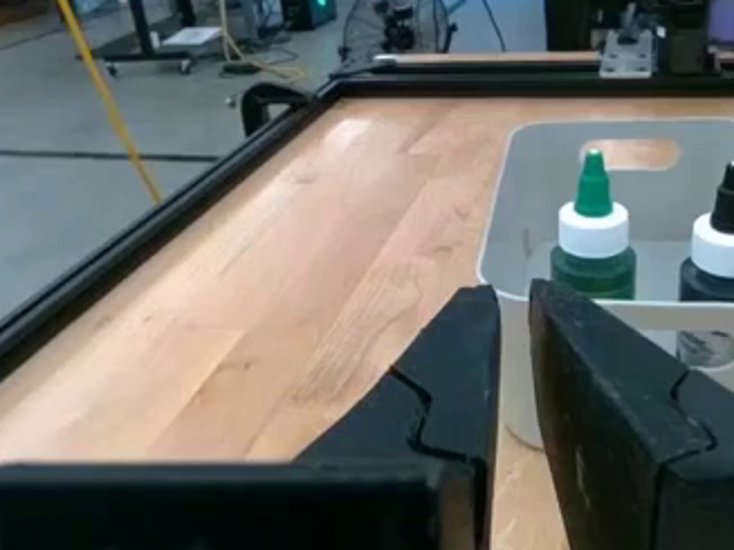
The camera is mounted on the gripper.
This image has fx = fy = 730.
If I flick the green-tipped bottle located at <595, 259> sideways toward whichever left-or-right border of the image is closest, does it go right or left?
Answer: right
Which way, right or left, should you tell someone standing in front of the camera and facing it to turn so the green-tipped bottle located at <595, 259> is straight ahead?
Answer: left
